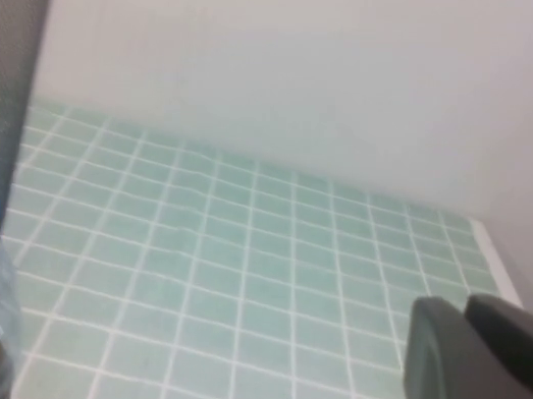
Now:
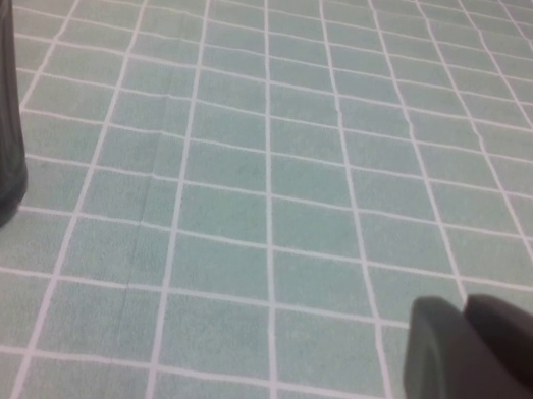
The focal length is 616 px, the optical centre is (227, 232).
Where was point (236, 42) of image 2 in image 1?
[216, 313]
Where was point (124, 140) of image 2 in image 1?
out of view
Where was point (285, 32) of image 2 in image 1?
[261, 299]
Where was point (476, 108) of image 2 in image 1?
hidden
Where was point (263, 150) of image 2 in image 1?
out of view
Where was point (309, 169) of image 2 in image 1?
out of view
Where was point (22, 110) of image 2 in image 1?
out of view
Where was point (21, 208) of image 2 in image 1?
out of view
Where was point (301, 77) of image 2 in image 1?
[269, 357]
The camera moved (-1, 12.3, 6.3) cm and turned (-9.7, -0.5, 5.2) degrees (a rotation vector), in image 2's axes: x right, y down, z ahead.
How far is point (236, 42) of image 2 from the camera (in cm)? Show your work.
Same point in image 1: (216, 313)
Lens distortion: small
Without the rotation = (216, 313) rotated by (9.7, 0.5, -5.2) degrees = (224, 209)
Disparity in y = 209 - 42 = 167 px
Pixels from centre = 209 - 232 = -23 px
Depth = (focal length · move down - pixels from centre · move ahead) / disparity = (616 · 12.3 - (-23) · 6.3) / 167 = (7576.8 - (-144.9)) / 167 = 7721.7 / 167 = 46.2 cm
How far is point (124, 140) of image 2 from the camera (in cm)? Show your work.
Same point in image 1: out of view, so can't triangulate
Depth by eye ≈ 35.3 cm
